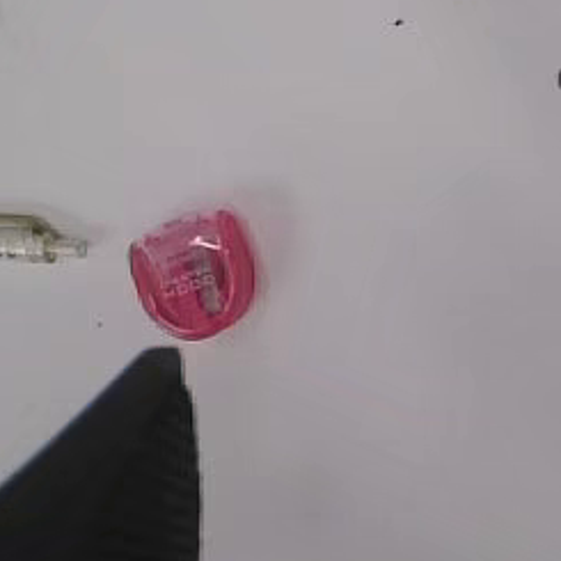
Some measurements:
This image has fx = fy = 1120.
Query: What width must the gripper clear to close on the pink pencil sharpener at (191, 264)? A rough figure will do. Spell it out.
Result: Thirty-nine millimetres.
